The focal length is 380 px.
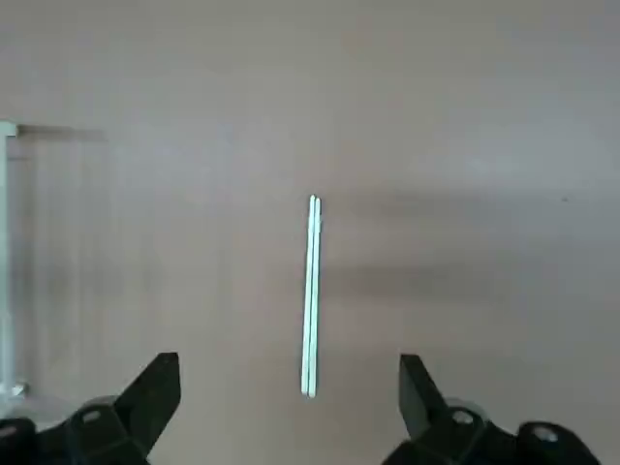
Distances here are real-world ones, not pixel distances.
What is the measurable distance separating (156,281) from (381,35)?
0.36m

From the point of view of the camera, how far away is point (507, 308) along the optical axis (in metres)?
0.42

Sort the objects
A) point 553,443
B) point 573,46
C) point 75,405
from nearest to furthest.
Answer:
point 553,443 → point 573,46 → point 75,405

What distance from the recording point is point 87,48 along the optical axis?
38.3cm

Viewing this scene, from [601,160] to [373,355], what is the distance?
32.7 centimetres

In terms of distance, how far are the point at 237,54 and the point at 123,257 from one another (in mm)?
250

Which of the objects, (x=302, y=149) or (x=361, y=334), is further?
(x=361, y=334)

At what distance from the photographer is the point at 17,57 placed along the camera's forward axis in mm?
383

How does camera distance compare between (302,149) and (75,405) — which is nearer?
(302,149)

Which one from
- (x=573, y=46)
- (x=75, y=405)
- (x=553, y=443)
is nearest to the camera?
(x=553, y=443)

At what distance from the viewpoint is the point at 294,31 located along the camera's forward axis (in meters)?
0.38

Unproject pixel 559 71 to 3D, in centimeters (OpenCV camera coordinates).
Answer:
(25.9, -17.4, 38.9)

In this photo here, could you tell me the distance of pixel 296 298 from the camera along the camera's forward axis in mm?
421

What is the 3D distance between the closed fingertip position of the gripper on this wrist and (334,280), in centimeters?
26.5

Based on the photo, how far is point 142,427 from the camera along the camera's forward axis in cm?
11.1

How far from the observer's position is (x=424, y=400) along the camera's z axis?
0.347 ft

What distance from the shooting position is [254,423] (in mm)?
443

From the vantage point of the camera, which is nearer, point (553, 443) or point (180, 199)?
point (553, 443)

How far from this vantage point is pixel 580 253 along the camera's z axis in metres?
0.42

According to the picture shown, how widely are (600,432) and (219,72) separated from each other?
601mm

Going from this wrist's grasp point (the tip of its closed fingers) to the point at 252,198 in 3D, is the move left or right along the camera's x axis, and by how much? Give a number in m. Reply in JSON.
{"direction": "left", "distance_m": 0.056}

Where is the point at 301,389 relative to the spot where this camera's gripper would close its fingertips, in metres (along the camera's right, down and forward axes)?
(-0.003, 0.127, 0.281)

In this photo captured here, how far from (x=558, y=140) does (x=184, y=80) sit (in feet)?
1.31

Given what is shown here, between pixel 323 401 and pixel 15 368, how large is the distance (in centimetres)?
35.8

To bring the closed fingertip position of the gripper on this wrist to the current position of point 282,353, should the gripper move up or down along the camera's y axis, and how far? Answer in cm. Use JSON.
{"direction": "down", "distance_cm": 8.1}

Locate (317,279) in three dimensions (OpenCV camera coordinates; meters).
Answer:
(0.006, 0.046, 0.417)

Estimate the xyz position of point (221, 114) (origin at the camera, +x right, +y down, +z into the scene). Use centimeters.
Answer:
(-9.5, -12.9, 39.3)
